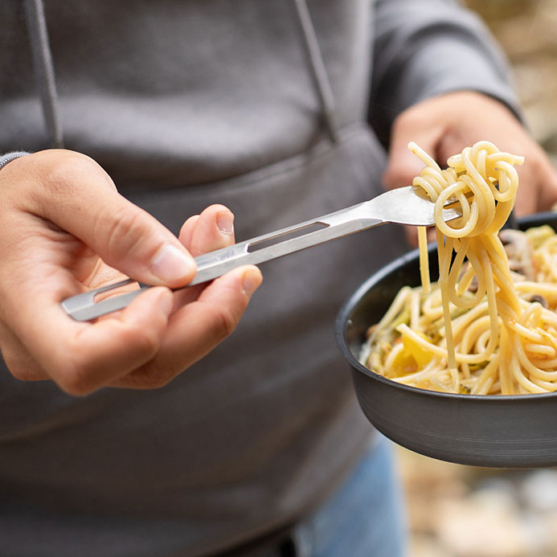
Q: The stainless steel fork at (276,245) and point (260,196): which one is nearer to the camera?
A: stainless steel fork at (276,245)
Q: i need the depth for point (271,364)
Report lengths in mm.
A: 546
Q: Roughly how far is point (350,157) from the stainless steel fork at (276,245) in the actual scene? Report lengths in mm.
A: 181
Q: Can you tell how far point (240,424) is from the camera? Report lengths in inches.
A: 21.3
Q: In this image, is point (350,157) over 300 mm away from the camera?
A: yes
